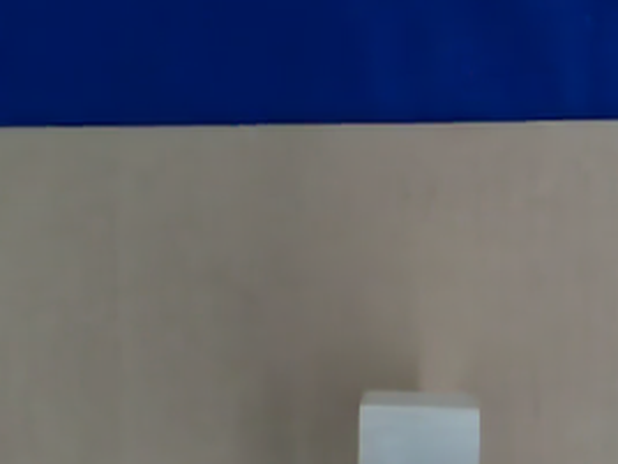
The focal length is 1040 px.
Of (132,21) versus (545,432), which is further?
(132,21)

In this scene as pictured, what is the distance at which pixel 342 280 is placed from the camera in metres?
0.311

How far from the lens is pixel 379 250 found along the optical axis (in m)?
0.310

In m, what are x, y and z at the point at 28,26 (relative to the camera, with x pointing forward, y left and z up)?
(0.327, 0.084, 0.062)

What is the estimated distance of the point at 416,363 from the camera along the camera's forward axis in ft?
1.012

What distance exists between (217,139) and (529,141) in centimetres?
9.3

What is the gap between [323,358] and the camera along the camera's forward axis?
1.023ft

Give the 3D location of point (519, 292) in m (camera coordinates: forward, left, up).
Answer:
(0.305, -0.063, -0.018)

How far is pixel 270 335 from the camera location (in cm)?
31.4

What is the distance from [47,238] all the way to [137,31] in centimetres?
6.8

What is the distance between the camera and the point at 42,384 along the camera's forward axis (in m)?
0.322

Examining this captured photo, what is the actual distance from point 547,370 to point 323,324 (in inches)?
2.68

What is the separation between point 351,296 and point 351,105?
2.28 inches

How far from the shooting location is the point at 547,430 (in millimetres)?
303

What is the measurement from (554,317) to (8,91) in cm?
17.8

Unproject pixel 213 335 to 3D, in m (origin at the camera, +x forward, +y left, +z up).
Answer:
(0.316, 0.028, -0.031)

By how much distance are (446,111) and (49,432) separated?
0.152m

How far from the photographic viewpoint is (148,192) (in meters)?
0.319

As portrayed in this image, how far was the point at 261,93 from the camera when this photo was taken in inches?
12.53

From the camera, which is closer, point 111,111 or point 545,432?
point 545,432
